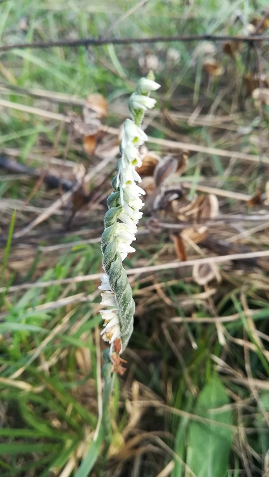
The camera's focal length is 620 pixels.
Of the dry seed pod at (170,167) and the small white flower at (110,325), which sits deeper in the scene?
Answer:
the dry seed pod
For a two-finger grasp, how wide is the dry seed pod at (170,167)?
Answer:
0.009 meters
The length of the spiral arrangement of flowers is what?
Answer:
0.071 meters
